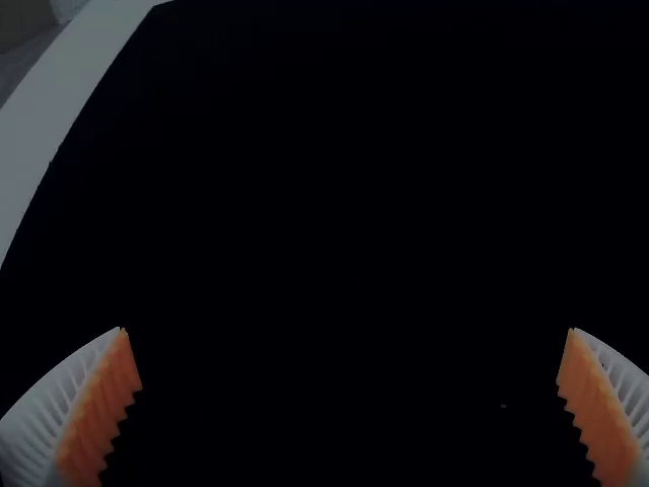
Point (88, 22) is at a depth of 68 cm.
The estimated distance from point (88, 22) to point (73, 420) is 79 cm.
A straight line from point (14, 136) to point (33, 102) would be 7 cm long.
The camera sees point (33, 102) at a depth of 53 cm.
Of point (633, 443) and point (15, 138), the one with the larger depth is point (15, 138).
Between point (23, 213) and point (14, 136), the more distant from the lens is point (14, 136).
